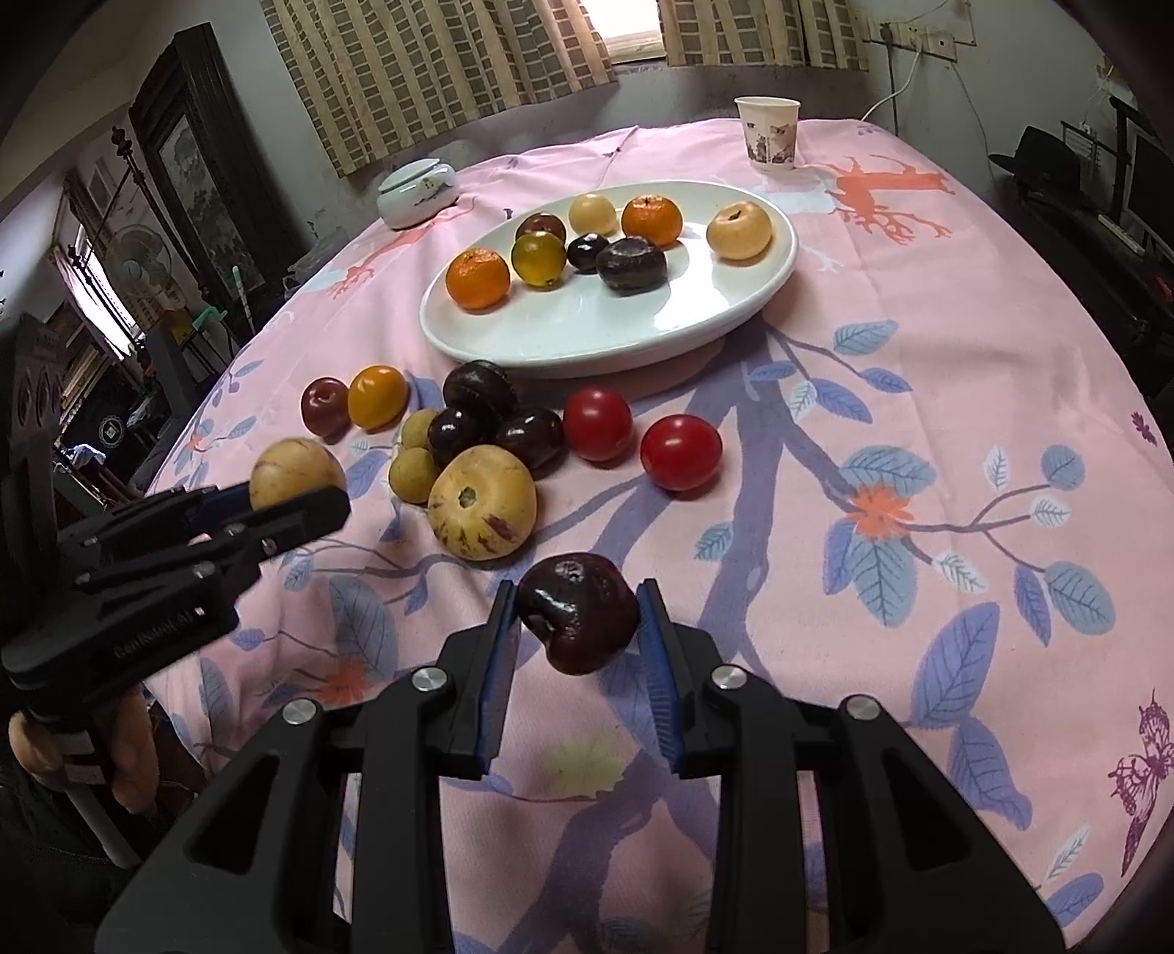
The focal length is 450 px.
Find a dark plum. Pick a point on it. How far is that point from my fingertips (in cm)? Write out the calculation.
Where the fingertips would meet: at (585, 604), depth ≈ 12.9 cm
Dark plum: at (577, 613), depth ≈ 10.5 cm
Forward = object depth - fingertip depth = 10.5 - 12.9 = -2.4 cm
Right of the fingertips ≈ -0.2 cm
Down from the fingertips ≈ -0.5 cm
Distance = sqrt(forward^2 + right^2 + down^2) = sqrt((-2.4)^2 + (-0.2)^2 + (-0.5)^2) = 2.5 cm
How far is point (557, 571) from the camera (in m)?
0.114
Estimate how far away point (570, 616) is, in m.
0.105
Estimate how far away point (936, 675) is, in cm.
10.2
